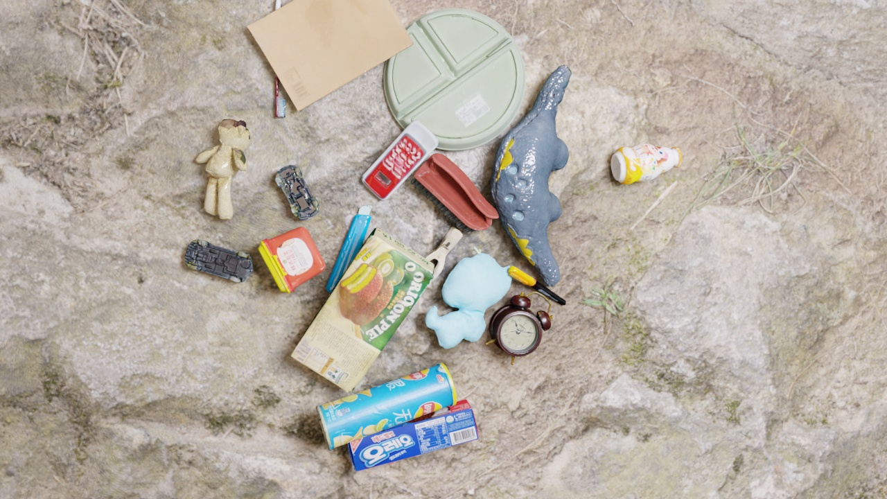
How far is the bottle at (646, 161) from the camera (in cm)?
105.0
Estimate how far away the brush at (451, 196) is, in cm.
100.7
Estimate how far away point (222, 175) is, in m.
0.95
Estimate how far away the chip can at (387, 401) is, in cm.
99.5
